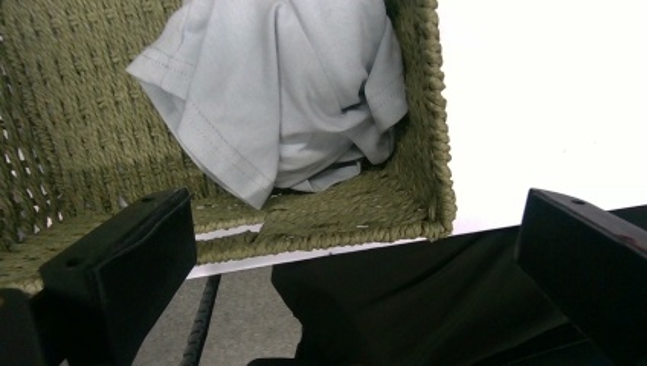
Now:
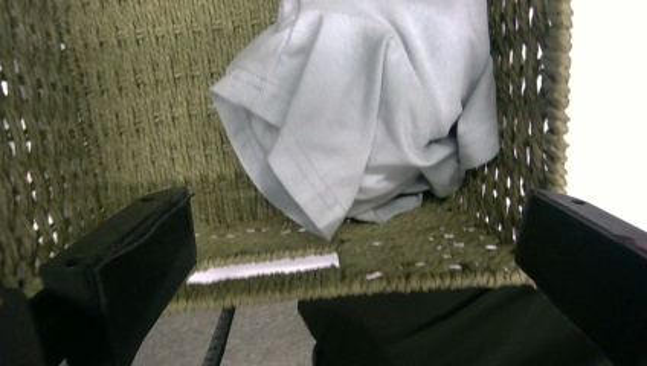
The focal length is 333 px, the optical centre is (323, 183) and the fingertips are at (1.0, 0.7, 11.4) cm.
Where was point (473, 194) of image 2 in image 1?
[401, 158]
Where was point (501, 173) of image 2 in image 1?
[411, 134]
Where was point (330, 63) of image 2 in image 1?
[227, 35]
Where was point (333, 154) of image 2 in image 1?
[242, 125]
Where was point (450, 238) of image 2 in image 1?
[371, 201]
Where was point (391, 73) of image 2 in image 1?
[285, 42]
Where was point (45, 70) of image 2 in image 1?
out of view
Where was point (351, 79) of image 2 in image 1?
[249, 50]
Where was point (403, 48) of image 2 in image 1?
[295, 15]
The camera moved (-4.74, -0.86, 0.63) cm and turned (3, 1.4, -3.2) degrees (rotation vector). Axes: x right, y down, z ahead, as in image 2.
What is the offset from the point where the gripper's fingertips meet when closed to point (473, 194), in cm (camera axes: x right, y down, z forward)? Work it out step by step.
Match in image 1: (401, 158)
Lens distortion: small
Without the rotation = (401, 158) rotated by (-3, -1.4, 3.2) degrees = (393, 180)
Parallax in x = 393 - 473 = -80 px
Pixels from centre = 393 - 323 = 70 px
Depth = (focal length * move right - pixels from centre * move ahead) / parallax = (333 * (-4.74) - 70 * 0.63) / (-80) = (-1578.42 - 44.1) / (-80) = -1622.52 / (-80) = 20.3 cm
Right of the camera = (x - centre x) * depth / focal length = (473 - 323) * 20.3 / 333 = 9.1 cm
Down from the camera = (y - centre y) * depth / focal length = (194 - 183) * 20.3 / 333 = 0.7 cm
Offset = (right, down, depth) - fingertips = (9.1, 0.7, 20.3) - (1.0, 0.7, 11.4) = (8.1, 0.0, 8.9) cm
Between the fingers? no
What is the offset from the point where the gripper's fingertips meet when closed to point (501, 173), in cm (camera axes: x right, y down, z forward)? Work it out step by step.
Match in image 1: (411, 134)
Lens distortion: small
Without the rotation = (411, 134) rotated by (-3, -1.4, 3.2) degrees = (404, 157)
Parallax in x = 404 - 501 = -97 px
Pixels from centre = 404 - 323 = 81 px
Depth = (focal length * move right - pixels from centre * move ahead) / parallax = (333 * (-4.74) - 81 * 0.63) / (-97) = (-1578.42 - 51.03) / (-97) = -1629.45 / (-97) = 16.8 cm
Right of the camera = (x - centre x) * depth / focal length = (501 - 323) * 16.8 / 333 = 9.0 cm
Down from the camera = (y - centre y) * depth / focal length = (173 - 183) * 16.8 / 333 = -0.5 cm
Offset = (right, down, depth) - fingertips = (9.0, -0.5, 16.8) - (1.0, 0.7, 11.4) = (8.0, -1.2, 5.4) cm
Between the fingers? no
